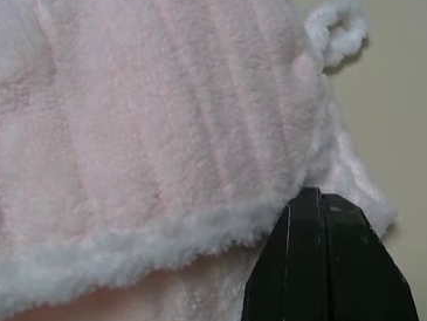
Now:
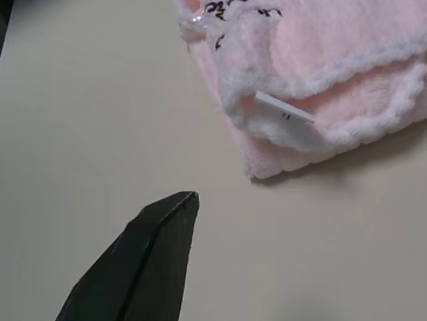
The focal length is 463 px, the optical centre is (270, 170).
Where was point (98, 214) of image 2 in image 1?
out of view
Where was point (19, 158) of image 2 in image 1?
out of view
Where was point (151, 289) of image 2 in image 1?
on the gripper
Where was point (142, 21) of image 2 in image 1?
out of view
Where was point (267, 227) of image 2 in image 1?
out of view
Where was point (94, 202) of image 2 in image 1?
out of view
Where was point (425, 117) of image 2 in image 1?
hidden
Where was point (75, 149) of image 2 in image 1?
out of view
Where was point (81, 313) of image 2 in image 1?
on the gripper
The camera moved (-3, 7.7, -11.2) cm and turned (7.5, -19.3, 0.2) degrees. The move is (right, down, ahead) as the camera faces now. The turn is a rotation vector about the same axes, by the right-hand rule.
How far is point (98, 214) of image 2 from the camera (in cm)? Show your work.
In image 1: out of view, so can't triangulate
Estimated depth ≈ 22.6 cm
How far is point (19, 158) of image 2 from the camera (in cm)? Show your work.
In image 1: out of view, so can't triangulate
Estimated depth ≈ 26.1 cm
